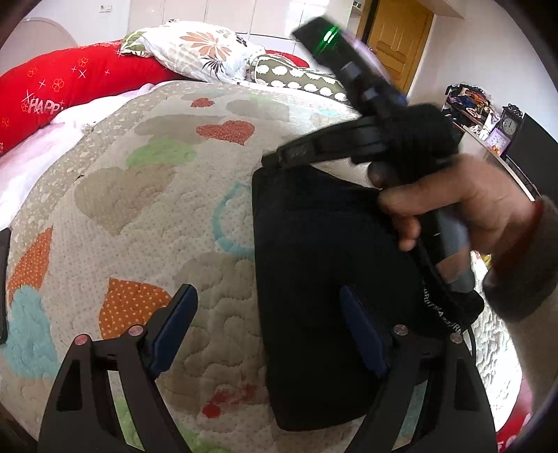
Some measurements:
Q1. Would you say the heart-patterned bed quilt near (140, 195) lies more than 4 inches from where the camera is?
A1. Yes

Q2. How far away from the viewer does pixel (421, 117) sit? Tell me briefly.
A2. Maybe 3 inches.

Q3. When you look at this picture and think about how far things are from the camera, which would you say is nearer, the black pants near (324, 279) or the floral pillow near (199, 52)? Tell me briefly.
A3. Going with the black pants.

